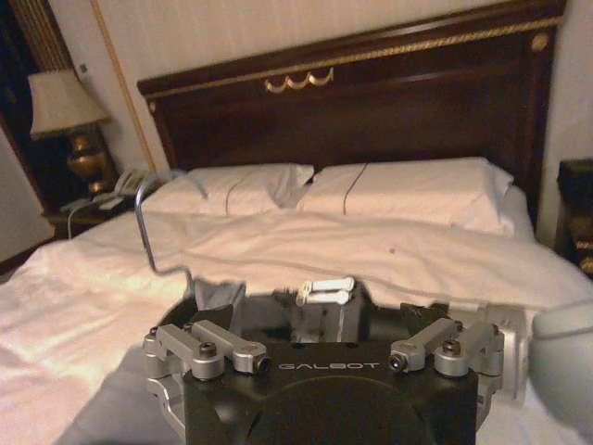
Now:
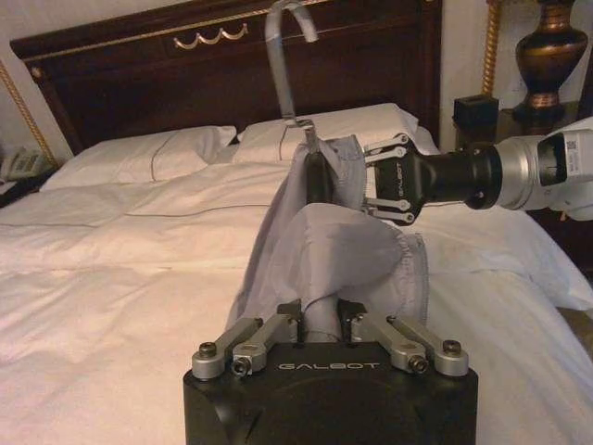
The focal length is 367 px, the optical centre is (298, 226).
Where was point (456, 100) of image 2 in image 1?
[562, 162]
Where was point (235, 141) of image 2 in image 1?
[311, 181]
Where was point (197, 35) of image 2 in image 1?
[286, 79]
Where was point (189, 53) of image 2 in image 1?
[277, 95]
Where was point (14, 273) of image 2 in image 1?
[87, 288]
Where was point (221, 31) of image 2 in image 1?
[309, 76]
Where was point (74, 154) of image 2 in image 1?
[172, 178]
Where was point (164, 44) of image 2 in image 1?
[256, 86]
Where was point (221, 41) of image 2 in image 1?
[307, 86]
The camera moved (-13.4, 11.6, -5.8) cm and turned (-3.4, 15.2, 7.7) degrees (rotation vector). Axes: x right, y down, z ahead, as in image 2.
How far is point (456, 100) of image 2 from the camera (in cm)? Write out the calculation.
Match in image 1: (562, 162)
Lens distortion: small
Without the rotation = (562, 162) rotated by (3.4, -15.2, -7.7) degrees = (428, 124)
Disparity in x = 428 - 456 = -28 px
Pixels from centre = 428 - 298 = 130 px
Depth = (focal length * move right - pixels from centre * move ahead) / disparity = (367 * (-13.4) - 130 * (-5.8)) / (-28) = (-4917.8 - (-754)) / (-28) = -4163.8 / (-28) = 148.7 cm
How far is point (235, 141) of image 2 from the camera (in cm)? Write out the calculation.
Match in image 1: (311, 181)
Lens distortion: small
Without the rotation = (311, 181) rotated by (3.4, -15.2, -7.7) degrees = (204, 162)
Disparity in x = 204 - 235 = -31 px
Pixels from centre = 204 - 298 = -94 px
Depth = (focal length * move right - pixels from centre * move ahead) / disparity = (367 * (-13.4) - (-94) * (-5.8)) / (-31) = (-4917.8 - 545.2) / (-31) = -5463 / (-31) = 176.2 cm
